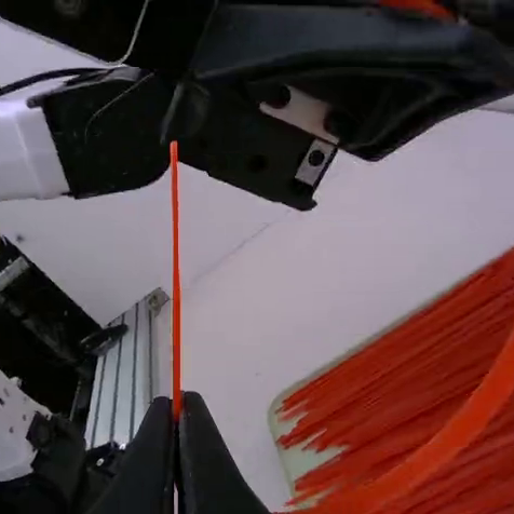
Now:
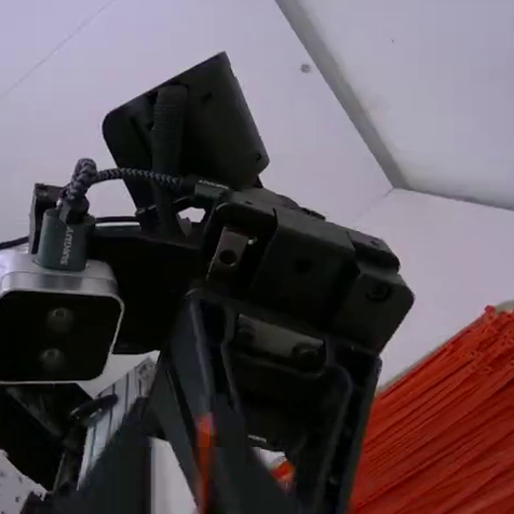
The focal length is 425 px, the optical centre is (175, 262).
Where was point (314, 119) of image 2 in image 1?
hidden
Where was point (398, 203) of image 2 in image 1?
hidden
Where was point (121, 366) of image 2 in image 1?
[130, 293]
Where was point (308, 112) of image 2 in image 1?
hidden
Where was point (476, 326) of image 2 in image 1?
out of view
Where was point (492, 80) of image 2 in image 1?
out of view
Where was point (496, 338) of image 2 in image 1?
out of view
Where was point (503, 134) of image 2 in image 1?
out of view
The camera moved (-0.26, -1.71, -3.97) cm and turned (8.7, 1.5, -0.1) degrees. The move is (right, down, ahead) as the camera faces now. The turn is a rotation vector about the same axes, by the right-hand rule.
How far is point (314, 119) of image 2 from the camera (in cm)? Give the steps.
Match in image 1: hidden, so can't triangulate
Depth by eye ≈ 81.1 cm
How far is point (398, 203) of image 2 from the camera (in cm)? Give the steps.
Match in image 1: hidden, so can't triangulate
Depth by eye ≈ 80.4 cm
